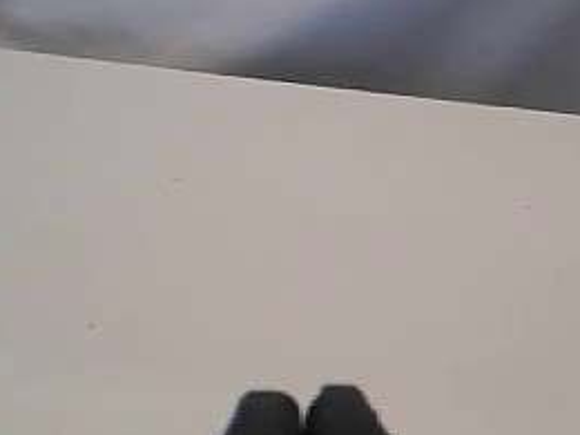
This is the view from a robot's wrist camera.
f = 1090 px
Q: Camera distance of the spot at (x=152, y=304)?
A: 48.2 cm
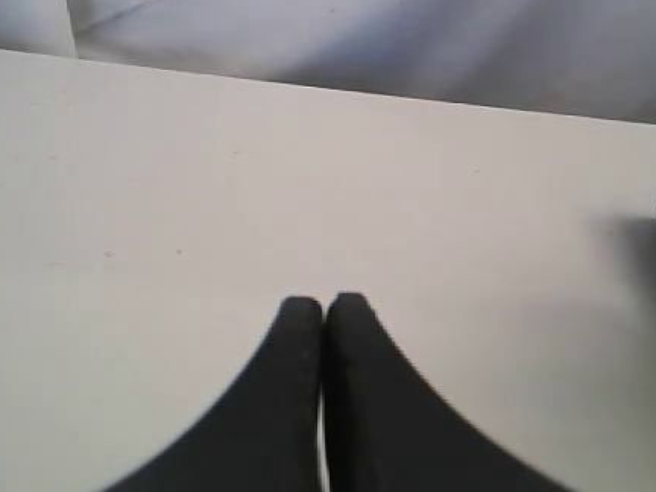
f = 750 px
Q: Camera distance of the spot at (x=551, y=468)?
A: 35.7 cm
